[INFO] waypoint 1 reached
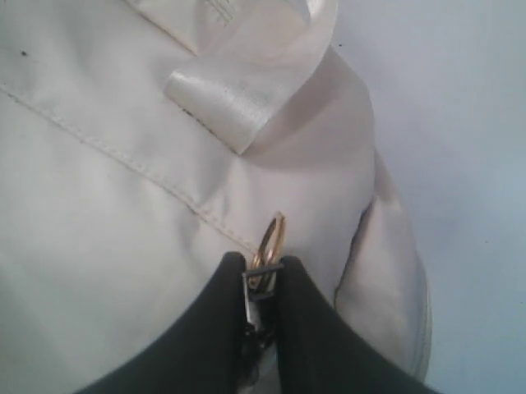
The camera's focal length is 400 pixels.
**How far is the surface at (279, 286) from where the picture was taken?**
10.4 cm

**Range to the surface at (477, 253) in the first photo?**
33.3 cm

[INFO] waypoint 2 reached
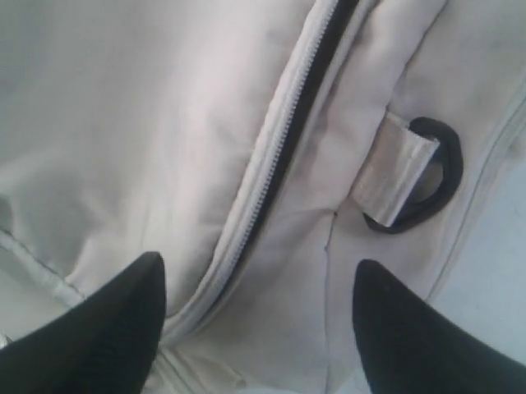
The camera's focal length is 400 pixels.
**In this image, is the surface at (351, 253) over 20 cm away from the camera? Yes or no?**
no

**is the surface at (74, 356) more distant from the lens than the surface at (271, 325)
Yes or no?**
no

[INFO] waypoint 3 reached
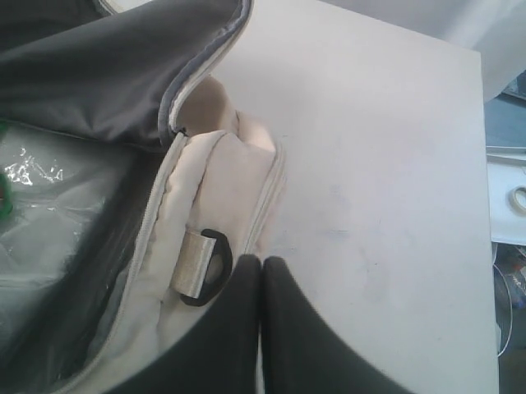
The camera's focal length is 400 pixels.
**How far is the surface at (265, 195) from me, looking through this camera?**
29.6 cm

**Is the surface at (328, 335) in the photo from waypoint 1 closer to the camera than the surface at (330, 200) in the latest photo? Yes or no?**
yes

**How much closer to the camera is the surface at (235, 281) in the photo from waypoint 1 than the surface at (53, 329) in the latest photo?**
21.2 cm

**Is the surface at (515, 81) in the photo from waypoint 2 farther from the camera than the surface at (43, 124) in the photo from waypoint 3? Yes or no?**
no

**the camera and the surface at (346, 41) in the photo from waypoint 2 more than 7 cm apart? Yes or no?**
yes

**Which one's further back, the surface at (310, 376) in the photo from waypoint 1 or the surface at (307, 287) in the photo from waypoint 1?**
the surface at (307, 287) in the photo from waypoint 1

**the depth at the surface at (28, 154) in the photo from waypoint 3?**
35.2 cm

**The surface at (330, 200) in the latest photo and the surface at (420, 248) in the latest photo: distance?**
11.9 cm

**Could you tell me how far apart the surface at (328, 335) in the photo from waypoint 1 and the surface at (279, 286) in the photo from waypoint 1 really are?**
2.8 cm

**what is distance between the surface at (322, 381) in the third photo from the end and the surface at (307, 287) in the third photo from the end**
3.5 cm

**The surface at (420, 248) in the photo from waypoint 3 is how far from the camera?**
48.0 cm

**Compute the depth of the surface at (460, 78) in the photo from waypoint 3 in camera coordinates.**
61.8 cm

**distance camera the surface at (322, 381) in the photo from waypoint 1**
6.1 cm

